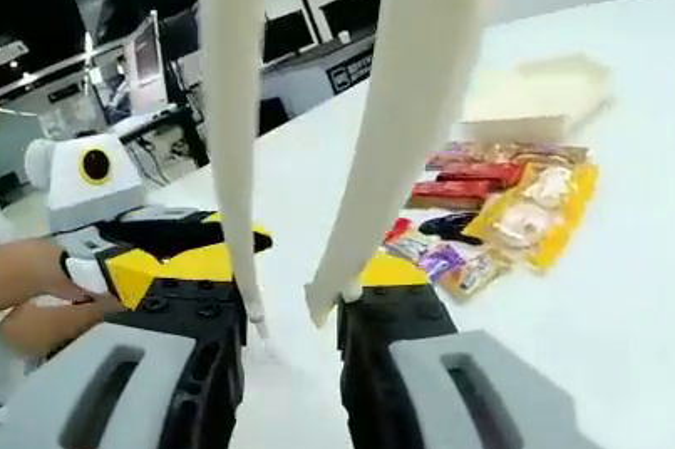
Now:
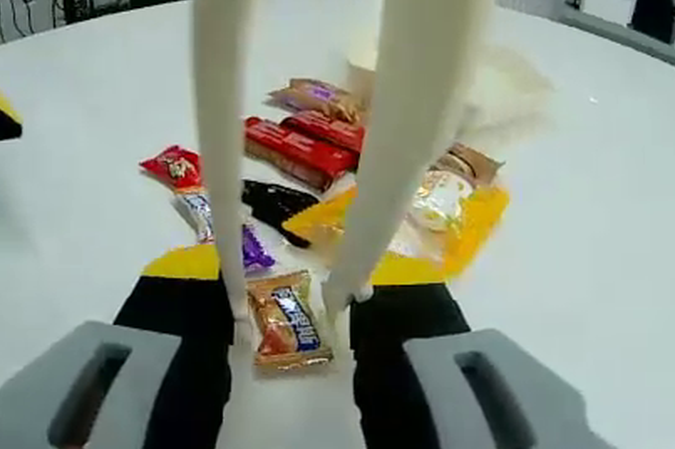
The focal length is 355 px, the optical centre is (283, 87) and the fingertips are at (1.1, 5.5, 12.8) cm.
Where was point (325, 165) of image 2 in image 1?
[476, 192]
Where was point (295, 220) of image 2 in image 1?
[470, 228]
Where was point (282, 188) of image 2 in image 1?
[454, 216]
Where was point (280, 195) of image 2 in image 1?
[455, 219]
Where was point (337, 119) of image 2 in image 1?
[472, 163]
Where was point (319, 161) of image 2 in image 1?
[471, 192]
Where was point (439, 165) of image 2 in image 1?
[545, 163]
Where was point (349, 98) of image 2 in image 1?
[476, 145]
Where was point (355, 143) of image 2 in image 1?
[490, 173]
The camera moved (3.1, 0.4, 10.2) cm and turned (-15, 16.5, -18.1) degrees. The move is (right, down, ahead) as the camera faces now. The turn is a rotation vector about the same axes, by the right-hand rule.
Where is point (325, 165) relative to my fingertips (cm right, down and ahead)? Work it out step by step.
Same point in image 1: (476, 192)
Lens distortion: too large to triangulate
Estimated depth: about 19.3 cm
Right of the camera = (x - centre x) * depth / focal length = (325 - 283) * 19.3 / 355 = 2.3 cm
Down from the camera = (y - centre y) * depth / focal length = (165 - 87) * 19.3 / 355 = 4.2 cm
Offset = (right, down, depth) - fingertips = (2.3, 4.2, 19.3) - (1.1, 5.5, 12.8) = (1.2, -1.3, 6.5) cm
Between the fingers? no
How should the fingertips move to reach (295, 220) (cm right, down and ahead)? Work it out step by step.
Same point in image 1: (470, 228)
Lens distortion: too large to triangulate
Estimated depth: about 15.5 cm
Right of the camera: about 0.5 cm
Down from the camera: about 6.1 cm
Offset = (right, down, depth) - fingertips = (0.5, 6.1, 15.5) - (1.1, 5.5, 12.8) = (-0.6, 0.6, 2.7) cm
Between the fingers? no
